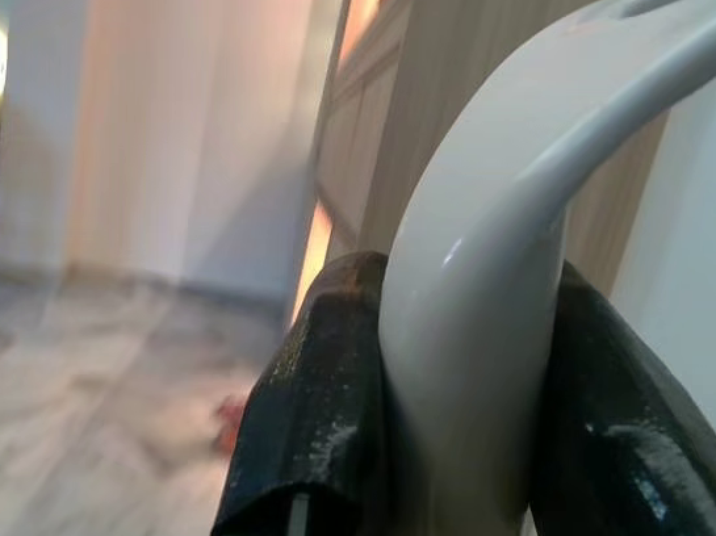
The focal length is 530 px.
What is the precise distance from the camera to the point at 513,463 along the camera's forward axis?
2.54 inches

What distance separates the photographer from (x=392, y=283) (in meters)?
0.063

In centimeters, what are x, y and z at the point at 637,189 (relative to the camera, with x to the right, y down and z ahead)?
(47.0, -13.2, 89.1)

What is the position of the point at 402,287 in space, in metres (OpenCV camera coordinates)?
(0.005, 0.002, 0.061)

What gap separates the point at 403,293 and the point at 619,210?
939mm

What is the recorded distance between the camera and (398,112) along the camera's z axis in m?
0.811

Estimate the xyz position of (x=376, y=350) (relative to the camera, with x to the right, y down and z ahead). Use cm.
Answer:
(0.2, 1.0, 6.3)

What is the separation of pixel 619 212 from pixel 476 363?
0.939 m

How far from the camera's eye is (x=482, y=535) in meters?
0.069

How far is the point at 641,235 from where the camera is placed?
88.7cm

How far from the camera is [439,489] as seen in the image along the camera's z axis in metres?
0.064

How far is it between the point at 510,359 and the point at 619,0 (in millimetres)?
47

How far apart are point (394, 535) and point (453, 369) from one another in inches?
1.02

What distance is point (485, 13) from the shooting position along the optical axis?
77.9 centimetres

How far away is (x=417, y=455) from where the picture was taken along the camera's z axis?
6.3cm

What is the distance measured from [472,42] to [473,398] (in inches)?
32.34

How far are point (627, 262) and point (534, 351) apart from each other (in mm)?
956

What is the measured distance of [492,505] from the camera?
0.067 meters
